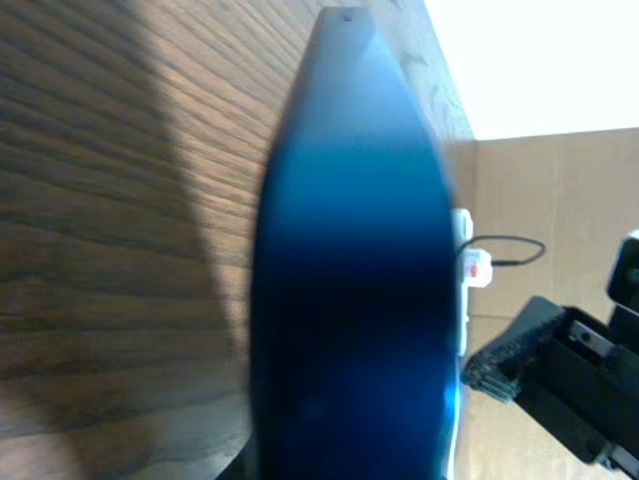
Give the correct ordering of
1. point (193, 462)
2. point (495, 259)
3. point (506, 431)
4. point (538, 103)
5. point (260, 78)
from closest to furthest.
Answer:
point (193, 462)
point (260, 78)
point (538, 103)
point (506, 431)
point (495, 259)

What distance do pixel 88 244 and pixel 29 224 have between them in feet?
0.049

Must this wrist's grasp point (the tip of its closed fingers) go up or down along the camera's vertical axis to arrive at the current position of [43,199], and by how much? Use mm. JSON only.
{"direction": "up", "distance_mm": 43}

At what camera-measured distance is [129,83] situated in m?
0.119

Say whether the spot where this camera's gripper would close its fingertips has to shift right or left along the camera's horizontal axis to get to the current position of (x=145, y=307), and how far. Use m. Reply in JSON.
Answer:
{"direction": "left", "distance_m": 0.052}

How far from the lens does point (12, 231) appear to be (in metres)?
0.093

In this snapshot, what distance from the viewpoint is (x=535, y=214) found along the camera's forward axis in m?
0.942

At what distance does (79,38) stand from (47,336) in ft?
0.231

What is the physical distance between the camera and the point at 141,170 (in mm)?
123

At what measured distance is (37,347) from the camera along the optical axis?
0.097 m

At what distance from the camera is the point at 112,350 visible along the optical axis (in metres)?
0.115

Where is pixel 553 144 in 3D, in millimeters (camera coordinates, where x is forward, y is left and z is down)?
(930, -515, -210)

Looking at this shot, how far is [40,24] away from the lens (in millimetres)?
97

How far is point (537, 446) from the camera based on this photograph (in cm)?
80.7

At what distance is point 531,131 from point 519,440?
0.650m

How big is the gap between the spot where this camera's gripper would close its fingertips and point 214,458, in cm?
8.2

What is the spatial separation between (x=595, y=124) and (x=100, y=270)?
3.396 feet

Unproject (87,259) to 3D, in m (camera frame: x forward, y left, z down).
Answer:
(0.108, 0.057, 0.005)

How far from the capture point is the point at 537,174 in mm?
945

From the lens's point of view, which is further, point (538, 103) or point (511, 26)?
point (538, 103)

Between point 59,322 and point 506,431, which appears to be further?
point 506,431

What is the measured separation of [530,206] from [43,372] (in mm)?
1010

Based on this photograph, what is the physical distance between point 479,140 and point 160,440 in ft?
3.361

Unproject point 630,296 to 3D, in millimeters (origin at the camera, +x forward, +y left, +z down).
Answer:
(219, -164, 30)

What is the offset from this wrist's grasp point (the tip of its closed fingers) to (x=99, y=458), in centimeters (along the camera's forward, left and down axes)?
(1.6, 5.9, 2.2)

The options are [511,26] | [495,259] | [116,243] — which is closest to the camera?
[116,243]

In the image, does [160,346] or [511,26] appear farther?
[511,26]
